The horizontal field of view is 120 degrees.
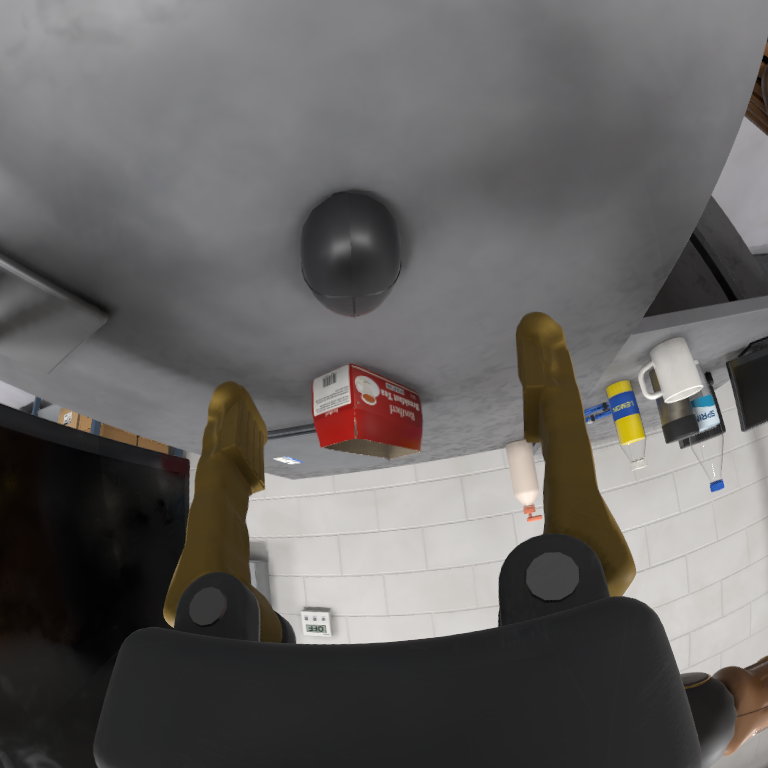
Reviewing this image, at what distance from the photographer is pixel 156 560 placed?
0.880 ft

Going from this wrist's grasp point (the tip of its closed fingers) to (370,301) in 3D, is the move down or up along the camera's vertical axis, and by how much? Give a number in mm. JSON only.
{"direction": "up", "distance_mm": 49}

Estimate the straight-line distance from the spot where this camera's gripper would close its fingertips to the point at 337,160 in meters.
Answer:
0.118

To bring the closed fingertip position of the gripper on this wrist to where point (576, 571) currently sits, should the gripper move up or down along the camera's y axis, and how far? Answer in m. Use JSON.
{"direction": "down", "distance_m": 0.032}

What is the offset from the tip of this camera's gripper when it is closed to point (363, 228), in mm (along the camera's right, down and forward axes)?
(-10, -79, 43)

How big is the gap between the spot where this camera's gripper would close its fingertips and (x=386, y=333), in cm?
20.5

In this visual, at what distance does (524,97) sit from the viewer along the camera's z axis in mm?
130

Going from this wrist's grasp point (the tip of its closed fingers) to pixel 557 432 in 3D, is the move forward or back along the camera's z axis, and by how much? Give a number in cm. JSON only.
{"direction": "back", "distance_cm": 5.7}

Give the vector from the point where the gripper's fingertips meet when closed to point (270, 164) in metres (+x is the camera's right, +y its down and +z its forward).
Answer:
(-0.057, -0.111, 0.023)

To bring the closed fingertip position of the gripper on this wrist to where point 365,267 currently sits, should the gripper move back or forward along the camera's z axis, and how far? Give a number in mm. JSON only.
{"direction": "forward", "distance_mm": 57}

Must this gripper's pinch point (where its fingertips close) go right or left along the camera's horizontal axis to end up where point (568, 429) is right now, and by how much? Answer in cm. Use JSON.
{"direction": "right", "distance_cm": 4.5}

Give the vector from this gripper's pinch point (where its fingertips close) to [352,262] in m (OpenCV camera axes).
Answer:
(-0.016, -0.063, 0.052)

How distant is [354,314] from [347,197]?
83 millimetres

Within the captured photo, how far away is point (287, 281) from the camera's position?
0.822ft

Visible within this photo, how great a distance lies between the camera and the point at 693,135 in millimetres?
129

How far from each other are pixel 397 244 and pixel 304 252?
0.177ft

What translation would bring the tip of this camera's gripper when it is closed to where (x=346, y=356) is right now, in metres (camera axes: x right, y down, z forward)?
(-0.037, -0.026, 0.234)

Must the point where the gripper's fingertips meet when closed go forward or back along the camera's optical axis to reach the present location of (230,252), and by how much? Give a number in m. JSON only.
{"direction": "forward", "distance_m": 0.078}

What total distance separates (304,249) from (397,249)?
54mm

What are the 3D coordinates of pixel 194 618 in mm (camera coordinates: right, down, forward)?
(-37, 46, 55)
